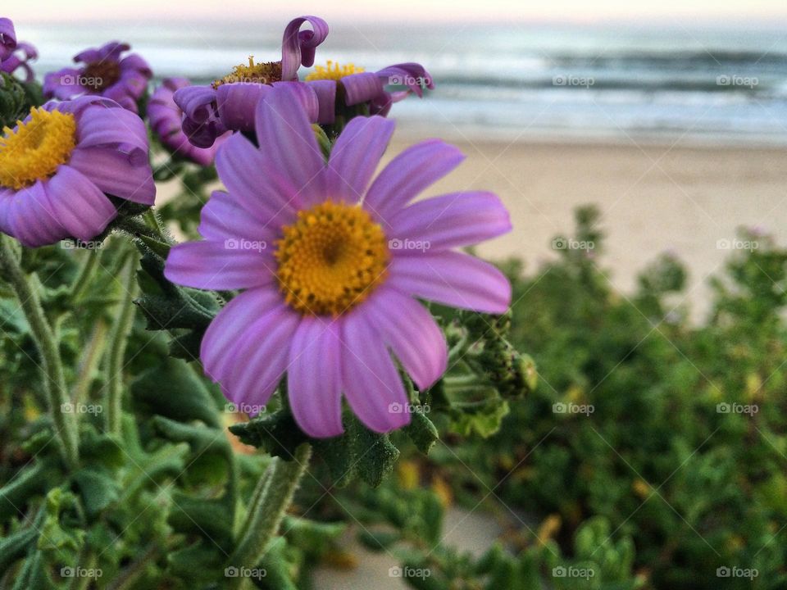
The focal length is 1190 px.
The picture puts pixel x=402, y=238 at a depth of 12.7 centimetres.
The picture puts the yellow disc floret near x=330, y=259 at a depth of 13.0 centimetres.
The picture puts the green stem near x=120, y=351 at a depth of 18.9 centimetres.
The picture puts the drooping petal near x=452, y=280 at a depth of 12.2 centimetres.
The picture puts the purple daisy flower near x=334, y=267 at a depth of 13.0 centimetres.
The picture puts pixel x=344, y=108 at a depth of 14.5 centimetres.
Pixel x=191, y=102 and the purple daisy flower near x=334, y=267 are 2.6 centimetres apart.
